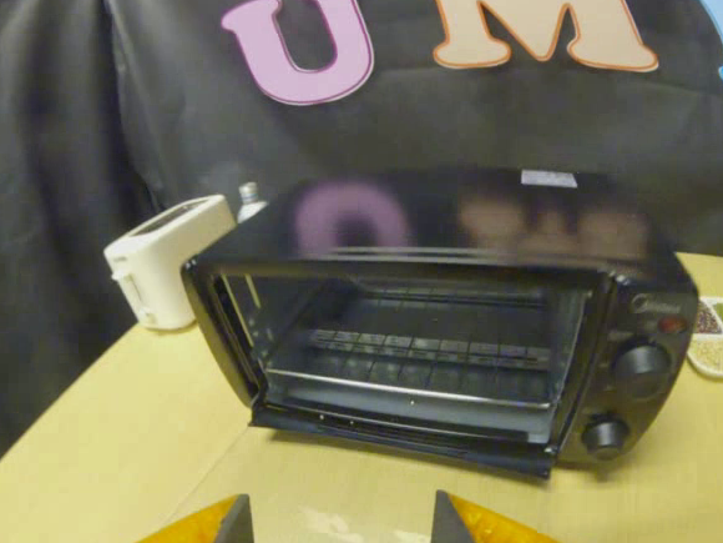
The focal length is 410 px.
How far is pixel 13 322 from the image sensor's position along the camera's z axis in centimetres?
57.1

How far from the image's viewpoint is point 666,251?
0.195 m

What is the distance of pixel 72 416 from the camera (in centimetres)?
42.3

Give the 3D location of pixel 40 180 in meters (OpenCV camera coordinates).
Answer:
(-0.633, -0.250, 0.620)

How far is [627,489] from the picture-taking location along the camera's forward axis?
22.8 cm

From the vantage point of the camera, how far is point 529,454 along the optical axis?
262 mm

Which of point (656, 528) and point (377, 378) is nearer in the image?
point (656, 528)

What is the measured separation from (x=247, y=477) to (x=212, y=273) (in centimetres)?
21.1

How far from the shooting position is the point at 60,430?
0.401 metres

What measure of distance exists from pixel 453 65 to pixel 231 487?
2.344 feet

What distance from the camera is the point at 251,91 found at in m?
0.720

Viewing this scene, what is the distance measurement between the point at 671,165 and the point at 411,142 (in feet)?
1.473

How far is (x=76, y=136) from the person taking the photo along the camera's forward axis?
0.673 meters

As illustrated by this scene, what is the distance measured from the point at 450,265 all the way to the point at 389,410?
0.177 metres

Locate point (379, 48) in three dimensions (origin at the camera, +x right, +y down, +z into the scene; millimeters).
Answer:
(34, -441, 597)

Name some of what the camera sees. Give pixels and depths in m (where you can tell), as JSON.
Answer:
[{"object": "white toaster", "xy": [165, 262], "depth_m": 0.524}, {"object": "black toaster oven", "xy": [451, 312], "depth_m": 0.433}, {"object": "wooden table", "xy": [126, 425], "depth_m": 0.395}, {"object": "wire rack", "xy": [413, 355]}]

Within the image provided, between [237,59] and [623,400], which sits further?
[237,59]

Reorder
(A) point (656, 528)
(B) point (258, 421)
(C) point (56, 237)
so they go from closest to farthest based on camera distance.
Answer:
(A) point (656, 528) → (B) point (258, 421) → (C) point (56, 237)
